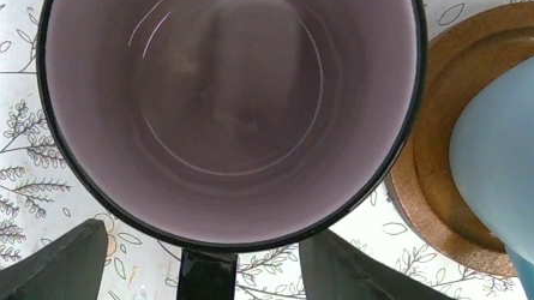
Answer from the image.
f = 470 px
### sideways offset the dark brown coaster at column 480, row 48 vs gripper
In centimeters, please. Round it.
Right: 11 centimeters

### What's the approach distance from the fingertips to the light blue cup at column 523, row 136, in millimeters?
7 millimeters

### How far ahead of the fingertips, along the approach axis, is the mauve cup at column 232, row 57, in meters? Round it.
0.05 meters

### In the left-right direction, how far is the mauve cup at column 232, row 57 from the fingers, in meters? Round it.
Right: 0.01 meters

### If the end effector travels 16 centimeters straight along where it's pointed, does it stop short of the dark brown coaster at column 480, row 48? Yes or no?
No

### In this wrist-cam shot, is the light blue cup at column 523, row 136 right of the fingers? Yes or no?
Yes

